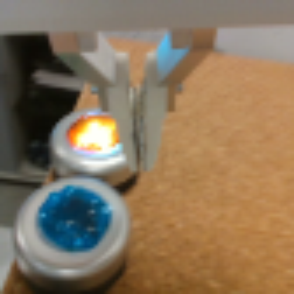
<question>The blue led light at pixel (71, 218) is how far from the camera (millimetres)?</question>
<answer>229 millimetres</answer>
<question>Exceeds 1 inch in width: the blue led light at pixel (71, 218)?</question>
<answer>Yes</answer>
